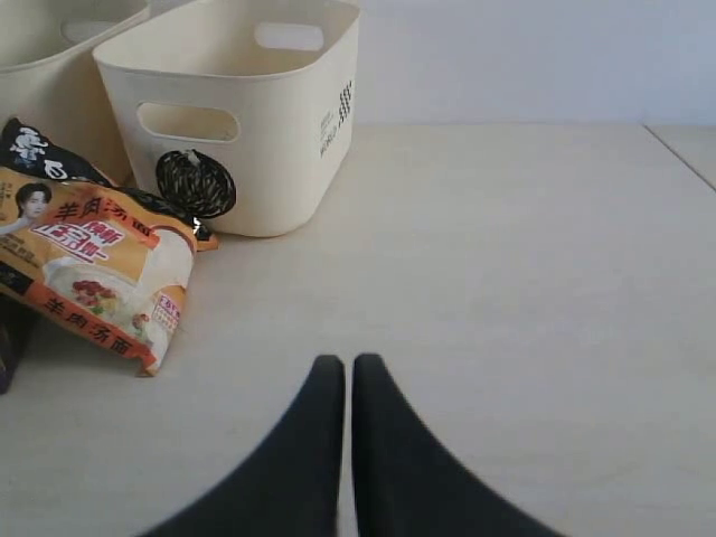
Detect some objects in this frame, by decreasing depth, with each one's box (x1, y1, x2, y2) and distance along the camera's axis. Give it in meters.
1. white plastic basket: [0, 0, 149, 182]; 0.412 m
2. white plastic basket: [94, 0, 359, 236]; 0.386 m
3. orange food packet: [0, 120, 217, 375]; 0.341 m

